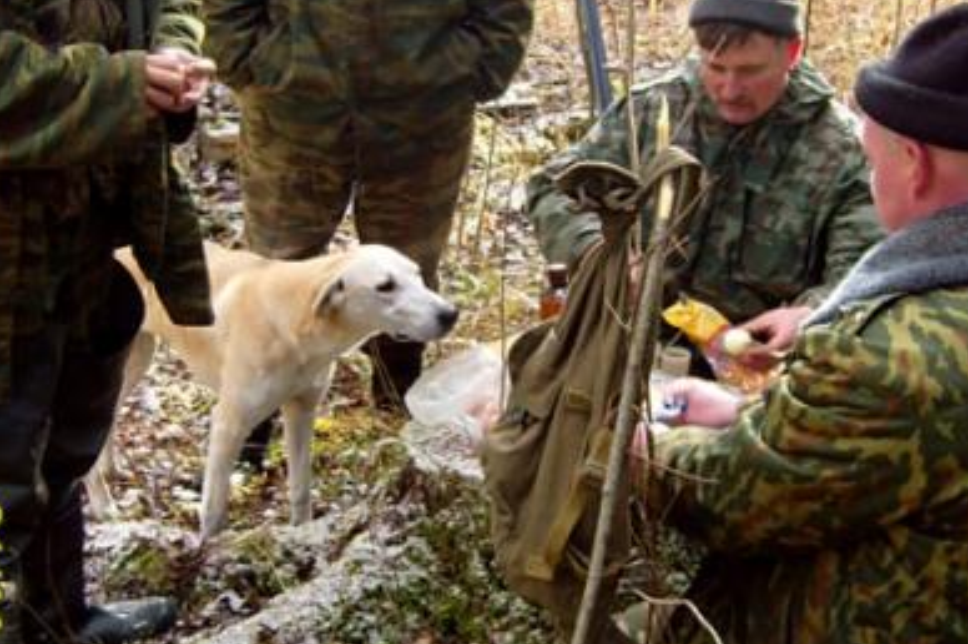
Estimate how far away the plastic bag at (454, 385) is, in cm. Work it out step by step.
Edges: (474, 343), (474, 441)
Physical size ≈ 29.5 cm
Apparent size = 441 - 343 = 98 px
Focal length ≈ 1360 px
Depth = focal length × physical size / apparent size = 1360 × 29.5 / 98 = 409.4 cm
